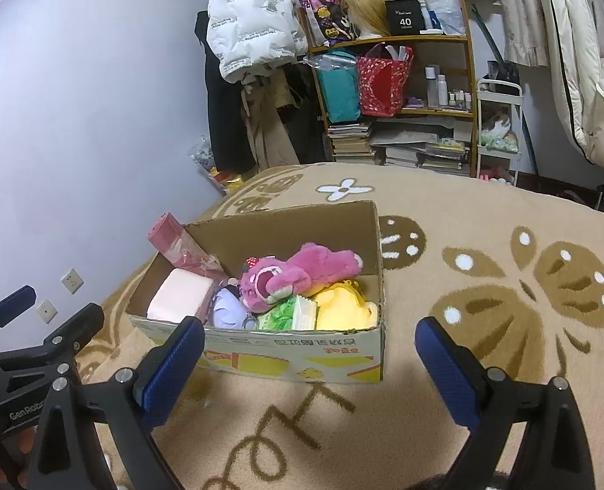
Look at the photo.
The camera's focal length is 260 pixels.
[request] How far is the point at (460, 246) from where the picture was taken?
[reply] about 317 millimeters
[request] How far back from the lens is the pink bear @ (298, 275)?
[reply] about 230 millimeters
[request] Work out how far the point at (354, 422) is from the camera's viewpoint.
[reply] about 198 millimeters
